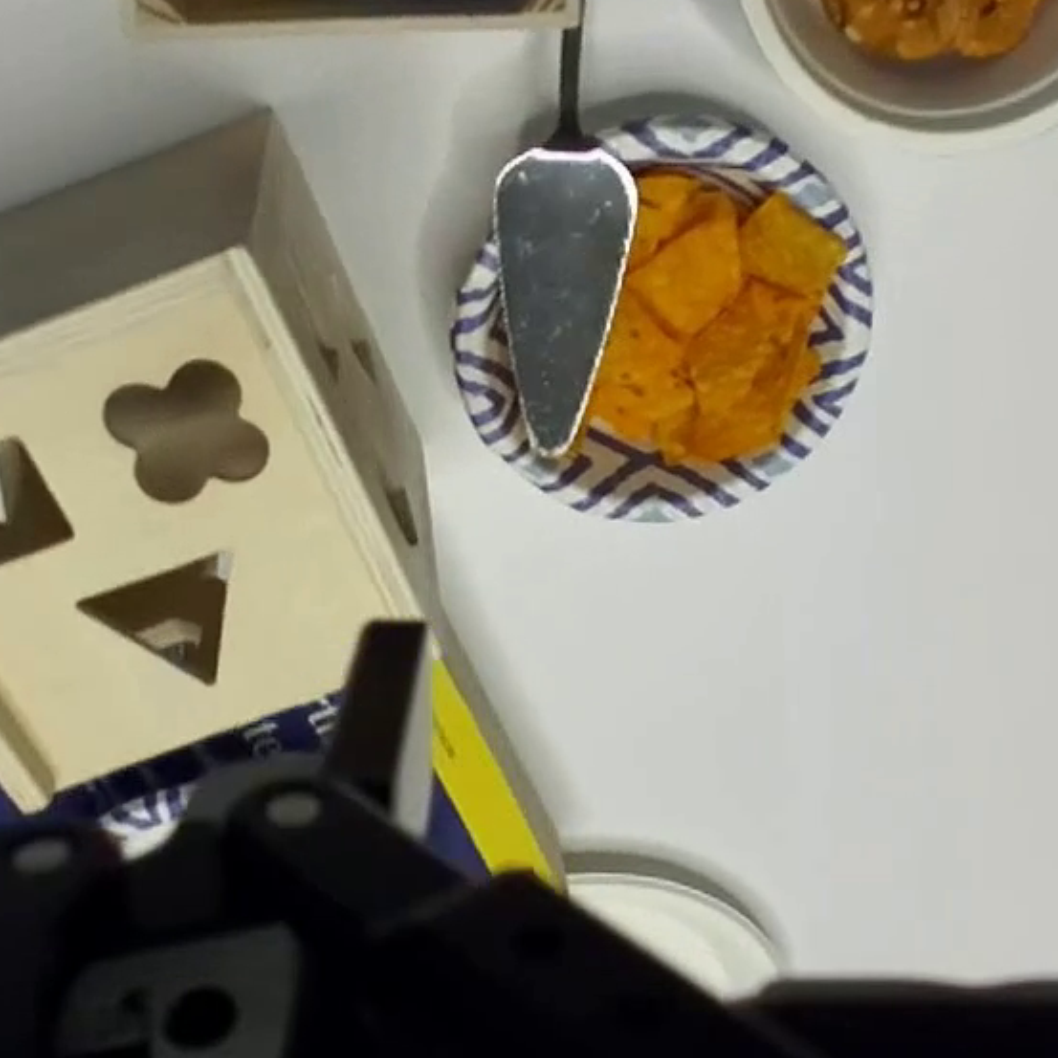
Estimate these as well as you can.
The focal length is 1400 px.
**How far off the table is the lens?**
~488 mm.

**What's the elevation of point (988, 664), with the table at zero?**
~0 mm.

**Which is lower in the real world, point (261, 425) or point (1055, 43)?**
Point (1055, 43).

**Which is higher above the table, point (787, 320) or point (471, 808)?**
Point (471, 808).

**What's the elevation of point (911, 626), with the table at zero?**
~0 mm.

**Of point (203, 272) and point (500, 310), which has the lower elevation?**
Point (500, 310).

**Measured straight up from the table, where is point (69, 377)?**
~131 mm.

